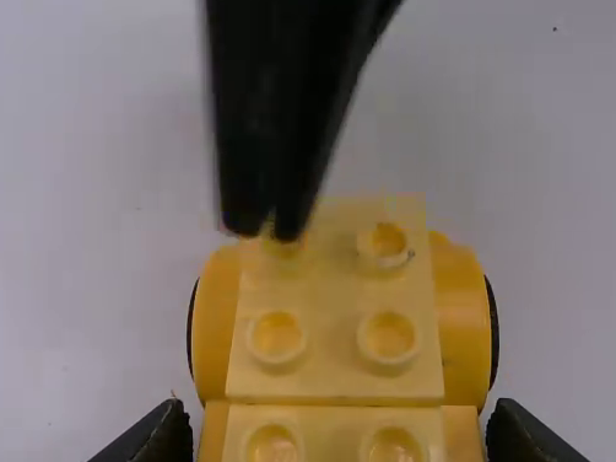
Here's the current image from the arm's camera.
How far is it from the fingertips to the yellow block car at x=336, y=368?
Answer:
About 3.4 cm straight-line.
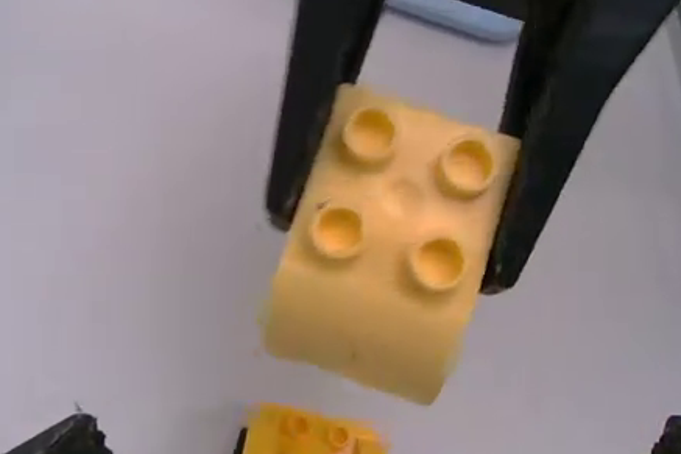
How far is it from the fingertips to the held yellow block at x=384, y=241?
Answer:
About 3.3 cm straight-line.
